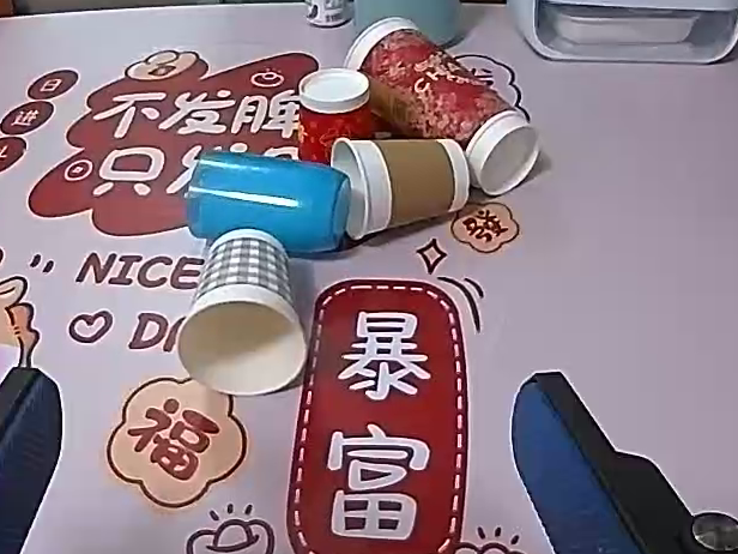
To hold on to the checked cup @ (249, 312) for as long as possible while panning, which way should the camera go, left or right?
left
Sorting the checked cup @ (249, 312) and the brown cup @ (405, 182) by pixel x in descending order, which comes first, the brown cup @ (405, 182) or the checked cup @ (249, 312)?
the brown cup
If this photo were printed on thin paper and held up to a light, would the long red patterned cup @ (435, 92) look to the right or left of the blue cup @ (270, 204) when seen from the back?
left
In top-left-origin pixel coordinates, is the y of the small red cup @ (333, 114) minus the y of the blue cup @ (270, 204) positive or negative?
negative
